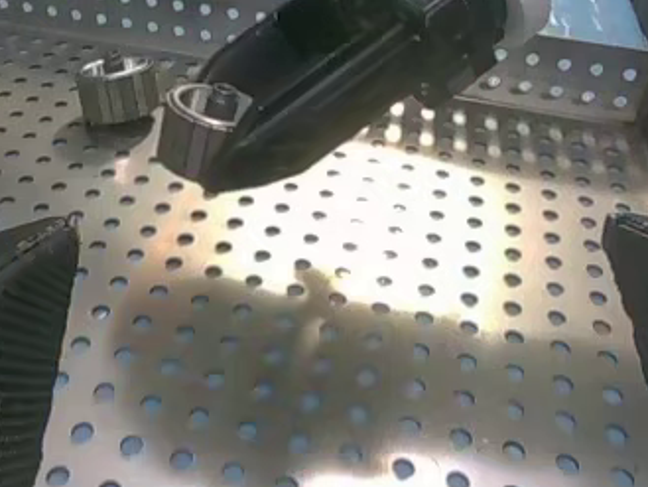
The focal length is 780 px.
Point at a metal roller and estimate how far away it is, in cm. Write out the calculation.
Location: (119, 85)
Opposite edges: (78, 98), (156, 77)
Span in pixels = sqrt((156 - 78)^2 + (98 - 77)^2) = 81 px
Actual span ≈ 3.4 cm
Distance = focal length * actual span / span in pixels = 780 * 3.4 / 81 = 32.7 cm
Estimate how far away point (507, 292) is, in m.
0.259
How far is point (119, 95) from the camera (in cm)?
32.3
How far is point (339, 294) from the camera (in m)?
0.259
